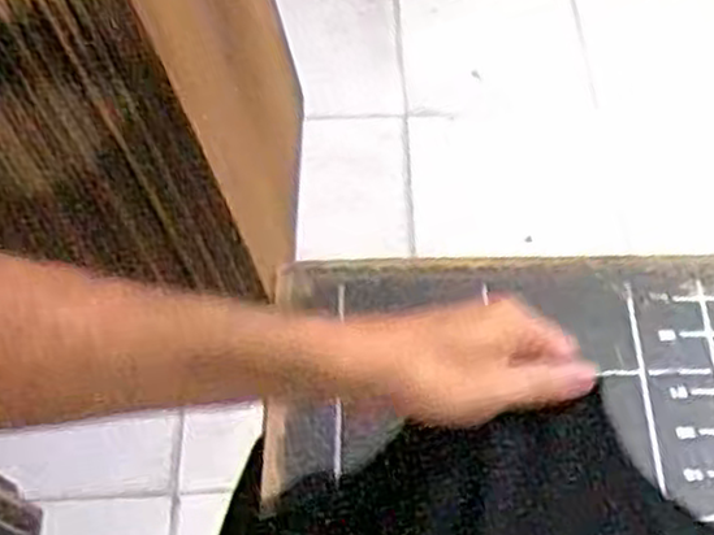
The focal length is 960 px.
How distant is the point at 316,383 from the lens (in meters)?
0.47

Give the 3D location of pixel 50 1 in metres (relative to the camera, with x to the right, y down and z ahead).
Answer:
(-0.339, -0.294, 1.070)

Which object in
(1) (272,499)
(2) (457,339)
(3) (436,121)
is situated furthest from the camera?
(3) (436,121)

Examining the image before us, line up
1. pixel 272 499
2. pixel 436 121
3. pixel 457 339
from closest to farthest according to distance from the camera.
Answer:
1. pixel 457 339
2. pixel 272 499
3. pixel 436 121

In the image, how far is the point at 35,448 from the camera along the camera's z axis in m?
1.51

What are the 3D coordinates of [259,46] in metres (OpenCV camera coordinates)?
(-0.161, -0.368, 1.591)

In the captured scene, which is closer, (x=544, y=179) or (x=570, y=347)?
(x=570, y=347)

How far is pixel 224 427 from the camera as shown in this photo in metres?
1.53

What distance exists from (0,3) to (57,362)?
74.3cm

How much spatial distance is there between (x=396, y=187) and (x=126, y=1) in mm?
1001

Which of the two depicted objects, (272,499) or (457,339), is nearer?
(457,339)

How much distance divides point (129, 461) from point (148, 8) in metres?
0.71

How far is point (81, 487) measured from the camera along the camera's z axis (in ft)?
5.00

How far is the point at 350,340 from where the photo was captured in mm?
458

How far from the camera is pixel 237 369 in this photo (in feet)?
1.54

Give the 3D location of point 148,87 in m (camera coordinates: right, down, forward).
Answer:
(-0.256, -0.222, 1.188)

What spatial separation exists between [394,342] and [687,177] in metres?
1.85

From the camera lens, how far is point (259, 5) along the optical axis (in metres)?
1.66

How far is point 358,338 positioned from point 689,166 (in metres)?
1.87

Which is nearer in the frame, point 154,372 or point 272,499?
point 154,372

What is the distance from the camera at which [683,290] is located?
0.66 metres

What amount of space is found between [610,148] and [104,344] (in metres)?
1.95

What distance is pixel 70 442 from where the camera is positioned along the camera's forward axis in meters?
1.52
